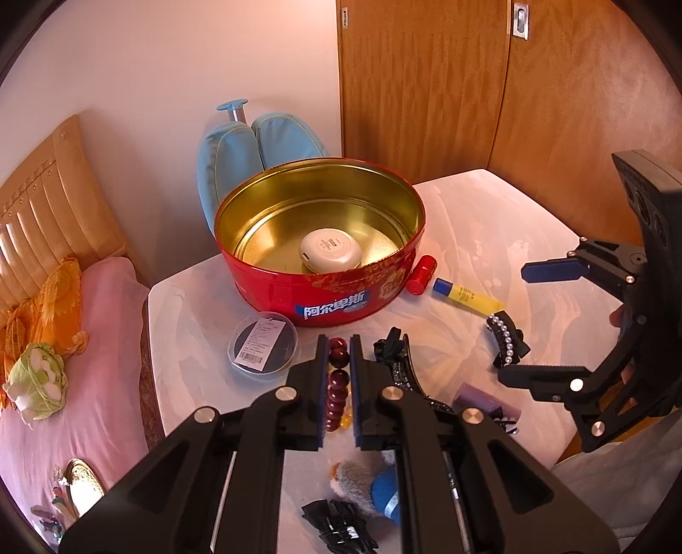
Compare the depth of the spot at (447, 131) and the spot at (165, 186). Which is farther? the spot at (165, 186)
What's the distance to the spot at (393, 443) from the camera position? about 67 millimetres
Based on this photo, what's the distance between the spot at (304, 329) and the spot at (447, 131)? about 686 millimetres
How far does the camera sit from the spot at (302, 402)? about 79 millimetres
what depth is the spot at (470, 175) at about 537 millimetres
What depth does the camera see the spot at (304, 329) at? about 292 millimetres
